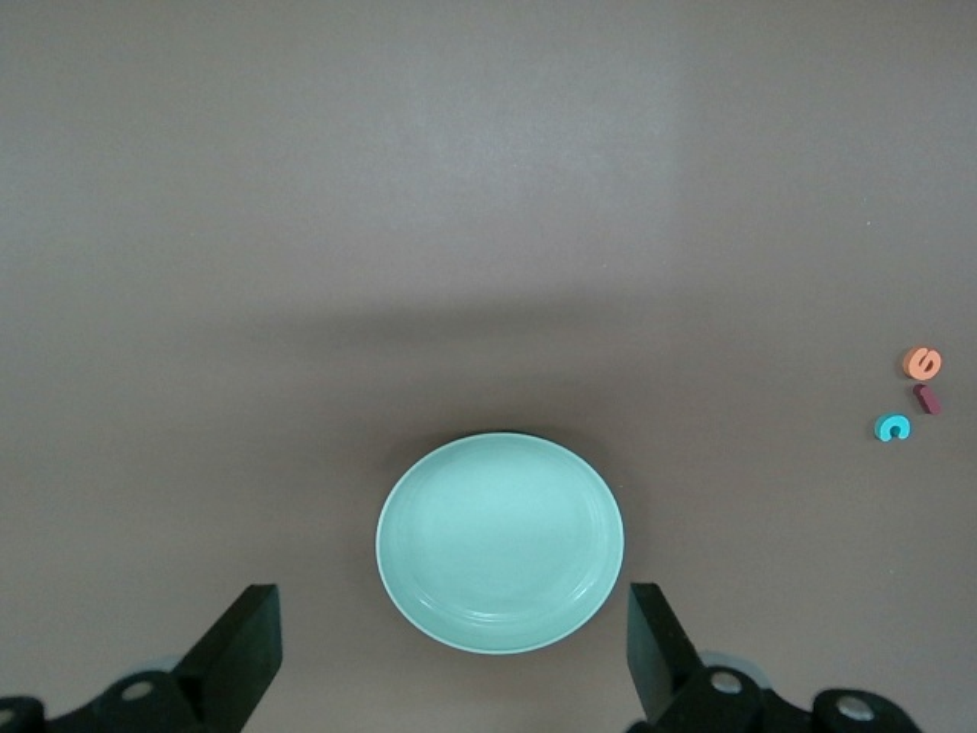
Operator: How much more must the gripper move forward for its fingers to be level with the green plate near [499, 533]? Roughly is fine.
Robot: 12 inches along the approach axis.
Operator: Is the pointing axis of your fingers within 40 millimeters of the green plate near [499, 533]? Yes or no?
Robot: No.
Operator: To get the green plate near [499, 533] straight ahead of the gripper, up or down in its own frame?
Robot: It's down in the gripper's frame.
